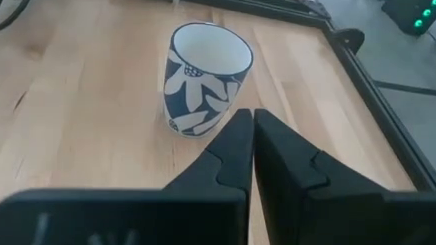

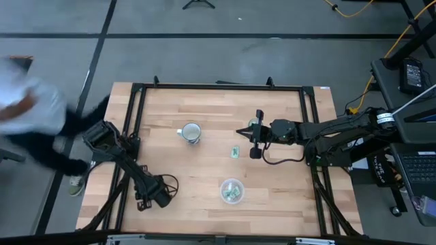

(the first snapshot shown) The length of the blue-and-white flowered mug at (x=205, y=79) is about 5 in.
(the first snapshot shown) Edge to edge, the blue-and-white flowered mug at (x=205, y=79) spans 3 in.
